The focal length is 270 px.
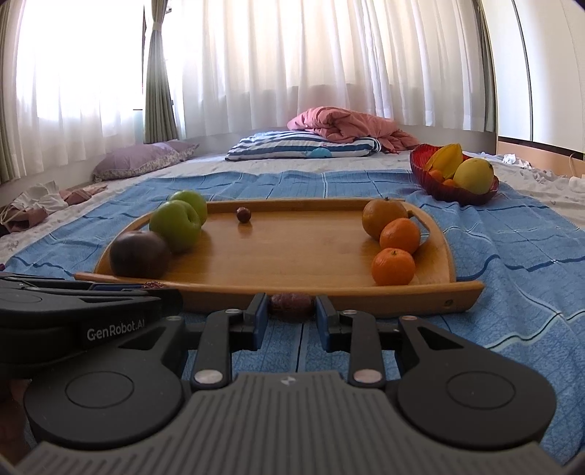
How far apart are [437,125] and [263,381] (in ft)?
6.258

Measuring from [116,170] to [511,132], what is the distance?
222.1cm

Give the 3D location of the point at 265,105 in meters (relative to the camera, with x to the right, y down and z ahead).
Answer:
(-0.156, -0.828, 1.645)

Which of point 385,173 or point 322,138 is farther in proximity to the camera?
point 322,138

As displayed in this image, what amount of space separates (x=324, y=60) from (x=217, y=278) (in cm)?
171.3

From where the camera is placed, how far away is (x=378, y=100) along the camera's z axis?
153.2cm

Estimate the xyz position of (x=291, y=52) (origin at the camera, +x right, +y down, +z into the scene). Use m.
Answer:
(0.008, -1.158, 1.483)

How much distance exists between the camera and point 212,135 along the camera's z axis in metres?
1.745

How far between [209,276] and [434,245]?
0.219 metres

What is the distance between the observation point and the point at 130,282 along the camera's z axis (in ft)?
0.675

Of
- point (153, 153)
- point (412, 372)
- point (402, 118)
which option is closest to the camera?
point (412, 372)

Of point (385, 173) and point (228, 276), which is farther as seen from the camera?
point (385, 173)

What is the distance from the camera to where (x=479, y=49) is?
1236 millimetres

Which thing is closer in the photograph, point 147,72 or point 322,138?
point 322,138

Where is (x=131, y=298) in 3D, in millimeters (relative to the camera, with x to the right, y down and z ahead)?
(-64, 27, 95)

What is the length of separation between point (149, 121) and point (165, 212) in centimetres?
162.9

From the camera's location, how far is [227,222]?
1.283ft

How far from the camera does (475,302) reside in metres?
0.176

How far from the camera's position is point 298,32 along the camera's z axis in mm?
1419

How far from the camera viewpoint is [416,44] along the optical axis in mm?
1336

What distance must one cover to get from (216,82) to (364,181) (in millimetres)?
1509

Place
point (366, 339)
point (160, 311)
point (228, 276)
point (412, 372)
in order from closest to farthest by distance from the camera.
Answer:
point (412, 372)
point (366, 339)
point (160, 311)
point (228, 276)

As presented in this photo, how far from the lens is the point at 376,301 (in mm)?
183
